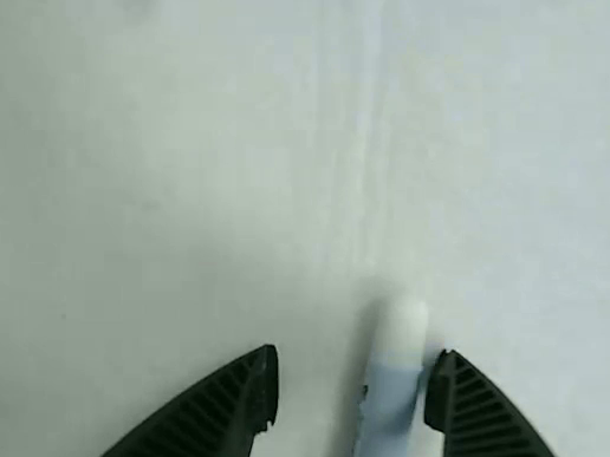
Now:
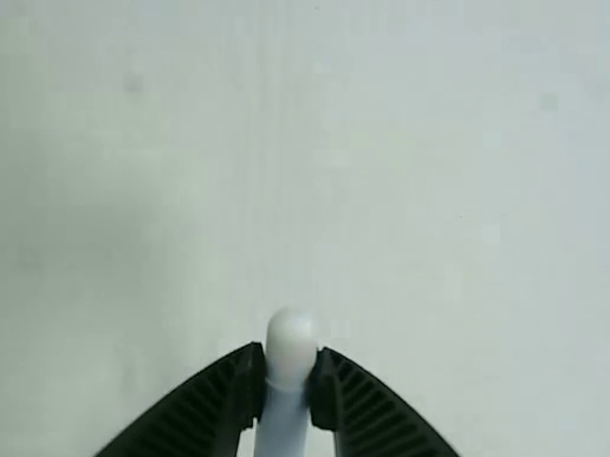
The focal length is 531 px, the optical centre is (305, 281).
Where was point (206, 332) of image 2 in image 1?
hidden
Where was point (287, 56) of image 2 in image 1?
out of view
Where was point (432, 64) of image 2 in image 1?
out of view
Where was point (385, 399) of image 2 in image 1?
on the gripper
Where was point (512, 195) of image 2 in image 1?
out of view
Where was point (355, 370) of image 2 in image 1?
on the gripper
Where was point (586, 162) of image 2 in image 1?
out of view
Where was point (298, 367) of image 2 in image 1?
moved
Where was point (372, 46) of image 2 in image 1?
out of view
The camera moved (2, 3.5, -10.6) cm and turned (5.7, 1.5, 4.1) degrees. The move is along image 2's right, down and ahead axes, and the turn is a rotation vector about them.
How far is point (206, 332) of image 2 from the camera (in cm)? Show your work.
In image 1: hidden, so can't triangulate
Depth ~ 23.4 cm
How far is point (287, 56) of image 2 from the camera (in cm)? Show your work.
In image 1: out of view, so can't triangulate
Depth ~ 23.9 cm
